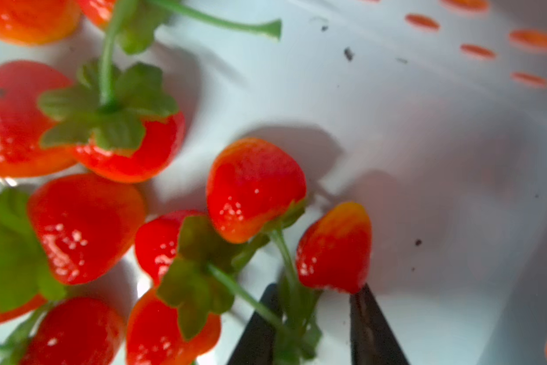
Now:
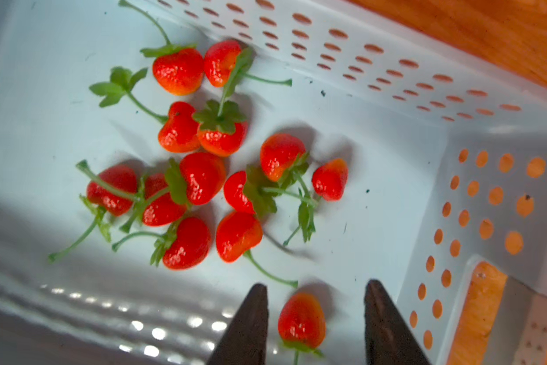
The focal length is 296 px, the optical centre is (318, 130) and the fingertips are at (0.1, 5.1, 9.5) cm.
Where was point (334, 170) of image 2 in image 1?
[348, 234]
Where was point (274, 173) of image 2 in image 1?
[232, 229]
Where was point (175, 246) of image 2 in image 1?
out of view
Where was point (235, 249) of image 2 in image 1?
out of view
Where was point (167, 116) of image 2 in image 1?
out of view
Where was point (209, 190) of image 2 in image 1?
[101, 255]
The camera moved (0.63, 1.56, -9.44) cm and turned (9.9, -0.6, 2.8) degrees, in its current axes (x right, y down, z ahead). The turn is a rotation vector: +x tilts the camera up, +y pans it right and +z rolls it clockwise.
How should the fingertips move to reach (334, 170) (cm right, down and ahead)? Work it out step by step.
Match in image 1: (348, 234)
Lens distortion: small
Without the rotation = (348, 234) rotated by (-9.9, 0.6, -2.8) degrees = (360, 294)
Disparity in y = 294 − 170 = 124 px
Pixels from centre = 294 − 130 = 164 px
Depth = (focal length × move down − pixels from centre × move ahead) ÷ disparity = (296 × 1.56 − 164 × (-9.44)) ÷ 124 = (461.76 − (-1548.16)) ÷ 124 = 2009.92 ÷ 124 = 16.2 cm
Right of the camera ≈ 0.9 cm
Down from the camera ≈ 2.0 cm
From the fingertips = (right, down, depth) − fingertips = (0.9, 2.0, 16.2) − (0.1, 5.1, 9.5) = (0.8, -3.1, 6.7) cm
Between the fingers? no
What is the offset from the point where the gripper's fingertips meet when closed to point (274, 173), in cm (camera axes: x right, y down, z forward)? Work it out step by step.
Match in image 1: (232, 229)
Lens distortion: small
Without the rotation = (232, 229) rotated by (-9.9, 0.6, -2.8) degrees = (235, 294)
Disparity in y = 294 − 173 = 121 px
Pixels from centre = 294 − 130 = 164 px
Depth = (focal length × move down − pixels from centre × move ahead) ÷ disparity = (296 × 1.56 − 164 × (-9.44)) ÷ 121 = (461.76 − (-1548.16)) ÷ 121 = 2009.92 ÷ 121 = 16.6 cm
Right of the camera ≈ -2.5 cm
Down from the camera ≈ 2.2 cm
From the fingertips = (right, down, depth) − fingertips = (-2.5, 2.2, 16.6) − (0.1, 5.1, 9.5) = (-2.6, -2.9, 7.1) cm
Between the fingers? no
